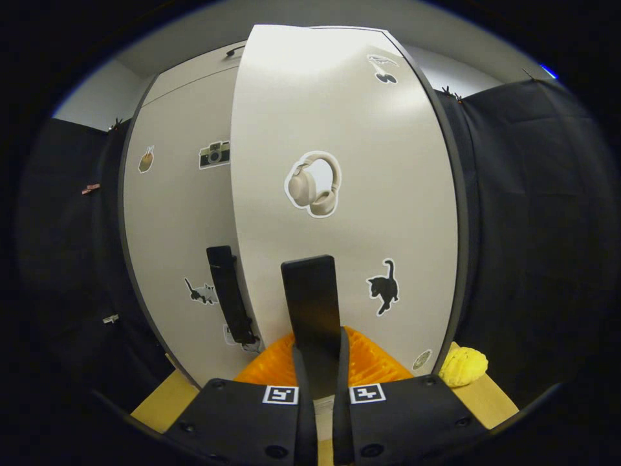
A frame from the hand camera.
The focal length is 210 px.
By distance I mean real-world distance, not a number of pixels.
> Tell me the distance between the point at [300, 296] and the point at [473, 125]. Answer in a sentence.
The vector from the point at [300, 296] to the point at [473, 125] has a length of 63.8 cm.
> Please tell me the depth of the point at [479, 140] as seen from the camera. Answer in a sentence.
The distance from the camera to the point at [479, 140] is 36.4 cm.
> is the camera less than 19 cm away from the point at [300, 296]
yes
